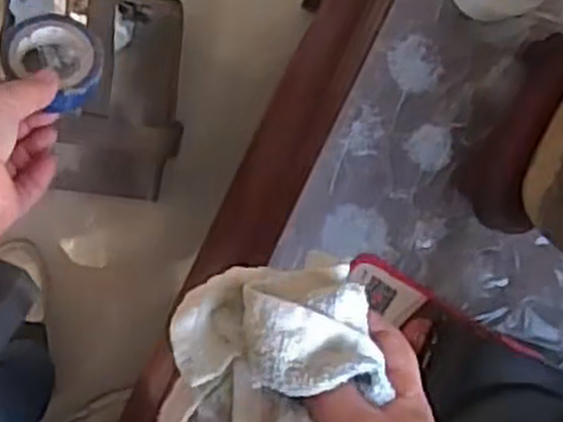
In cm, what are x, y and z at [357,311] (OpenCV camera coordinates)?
(3.7, 4.9, 43.1)

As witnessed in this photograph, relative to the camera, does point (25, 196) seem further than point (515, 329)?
No

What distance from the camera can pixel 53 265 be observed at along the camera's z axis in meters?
1.163

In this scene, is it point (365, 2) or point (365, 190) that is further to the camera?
point (365, 2)

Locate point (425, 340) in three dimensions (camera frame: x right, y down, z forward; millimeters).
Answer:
(133, 119, 818)

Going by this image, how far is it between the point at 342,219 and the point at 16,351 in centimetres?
43.0

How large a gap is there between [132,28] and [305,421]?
0.862 metres

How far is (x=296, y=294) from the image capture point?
0.422 m

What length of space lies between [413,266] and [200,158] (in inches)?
18.54

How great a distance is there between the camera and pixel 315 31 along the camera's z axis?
40.71 inches

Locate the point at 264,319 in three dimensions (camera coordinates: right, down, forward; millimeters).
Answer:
(-8, 50, 405)

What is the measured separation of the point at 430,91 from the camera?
32.79 inches

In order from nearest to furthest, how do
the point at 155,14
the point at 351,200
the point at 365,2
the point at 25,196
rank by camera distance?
the point at 25,196, the point at 351,200, the point at 365,2, the point at 155,14

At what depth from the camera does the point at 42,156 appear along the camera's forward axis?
0.506 meters

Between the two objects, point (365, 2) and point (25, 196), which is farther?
point (365, 2)

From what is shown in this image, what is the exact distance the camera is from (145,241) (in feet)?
3.984

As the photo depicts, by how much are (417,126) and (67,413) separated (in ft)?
2.132

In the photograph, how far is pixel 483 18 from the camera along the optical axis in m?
0.823

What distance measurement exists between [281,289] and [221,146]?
822 mm

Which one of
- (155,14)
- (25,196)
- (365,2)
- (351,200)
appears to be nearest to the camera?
(25,196)

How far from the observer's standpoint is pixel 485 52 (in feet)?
2.728

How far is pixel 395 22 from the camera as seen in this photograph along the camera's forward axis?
83.0cm

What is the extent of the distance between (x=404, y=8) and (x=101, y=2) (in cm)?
39.6
